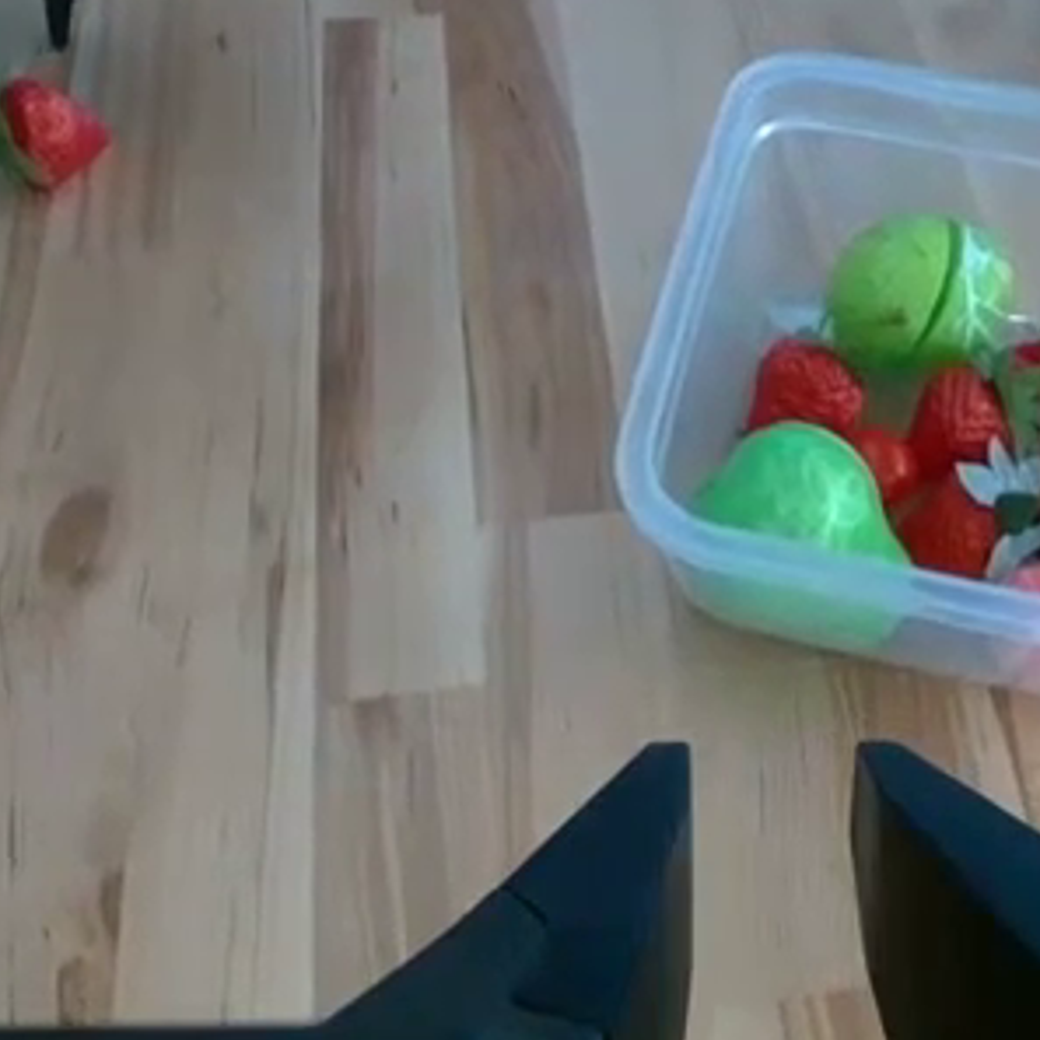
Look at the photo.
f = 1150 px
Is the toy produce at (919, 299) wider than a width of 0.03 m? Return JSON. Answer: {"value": true}
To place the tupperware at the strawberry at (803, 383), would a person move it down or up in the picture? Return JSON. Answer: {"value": "down"}
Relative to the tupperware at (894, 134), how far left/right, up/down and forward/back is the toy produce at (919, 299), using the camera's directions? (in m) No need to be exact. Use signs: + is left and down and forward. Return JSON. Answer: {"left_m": 0.00, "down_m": 0.06, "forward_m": -0.02}
